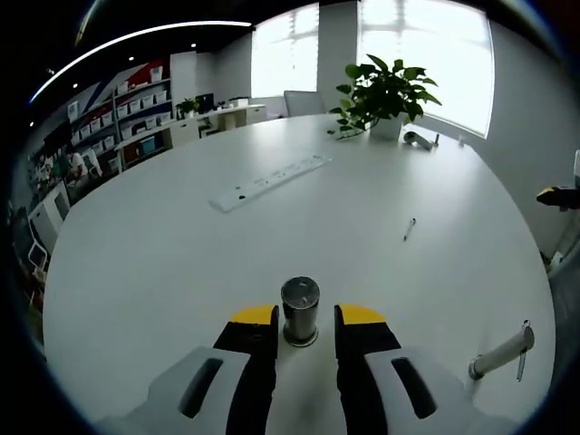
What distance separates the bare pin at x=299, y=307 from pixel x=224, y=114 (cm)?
About 353.3 centimeters
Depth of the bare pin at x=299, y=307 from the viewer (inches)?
About 3.4 inches
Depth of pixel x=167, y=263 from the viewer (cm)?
About 17.6 centimeters
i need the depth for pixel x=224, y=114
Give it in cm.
About 274.1 centimeters
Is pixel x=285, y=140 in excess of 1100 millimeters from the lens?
No
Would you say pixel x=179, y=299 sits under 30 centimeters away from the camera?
Yes
